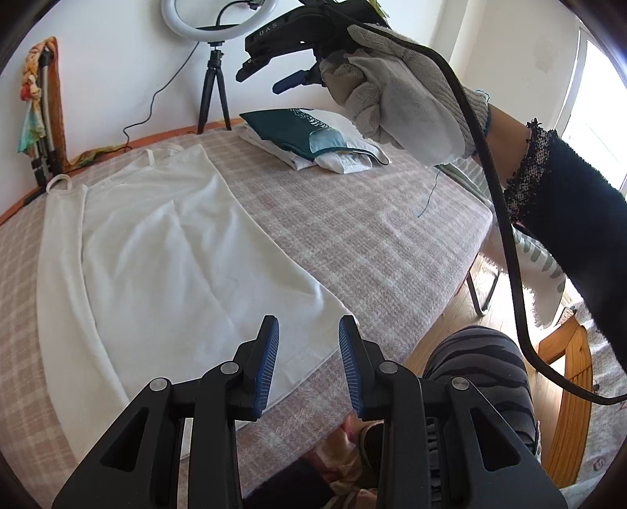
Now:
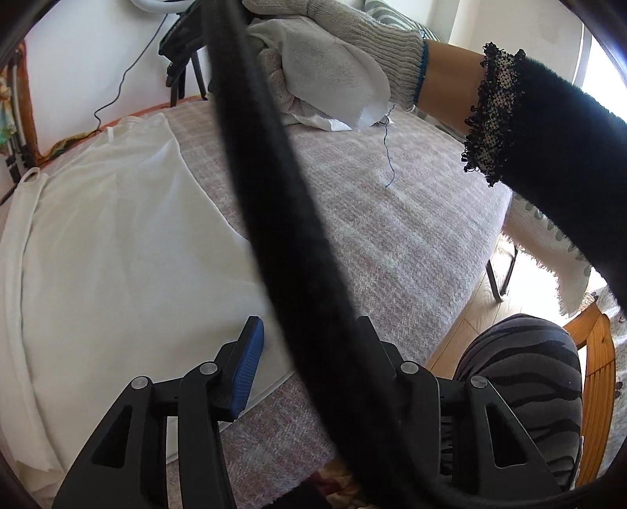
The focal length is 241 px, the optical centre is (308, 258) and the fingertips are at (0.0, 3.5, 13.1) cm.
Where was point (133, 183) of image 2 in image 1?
[193, 212]
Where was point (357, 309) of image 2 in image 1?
[371, 313]
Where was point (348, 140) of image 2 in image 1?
[357, 183]
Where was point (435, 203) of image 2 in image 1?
[422, 238]
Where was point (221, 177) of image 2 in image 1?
[267, 214]
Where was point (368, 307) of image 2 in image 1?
[377, 311]
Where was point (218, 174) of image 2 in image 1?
[263, 211]
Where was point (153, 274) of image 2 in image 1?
[236, 287]
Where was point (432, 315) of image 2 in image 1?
[417, 317]
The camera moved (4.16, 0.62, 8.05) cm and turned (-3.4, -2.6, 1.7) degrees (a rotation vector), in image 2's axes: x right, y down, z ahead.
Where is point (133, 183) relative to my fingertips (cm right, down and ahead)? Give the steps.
In image 1: (193, 212)
Lens distortion: too large to triangulate
Estimated depth ≈ 17.8 cm
Right of the camera ≈ -16.8 cm
Down from the camera ≈ -7.1 cm
Offset = (right, down, depth) - fingertips = (-16.8, -7.1, 17.8) - (0.0, 3.5, 13.1) = (-16.8, -10.6, 4.7) cm
Is that point where the fingertips would close? no
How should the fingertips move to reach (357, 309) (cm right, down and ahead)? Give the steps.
In image 1: (371, 313)
Lens distortion: too large to triangulate
Estimated depth ≈ 12.5 cm
Right of the camera ≈ 2.6 cm
Down from the camera ≈ 2.8 cm
Offset = (right, down, depth) - fingertips = (2.6, 2.8, 12.5) - (0.0, 3.5, 13.1) = (2.6, -0.7, -0.6) cm
Is that point where the fingertips would close? maybe
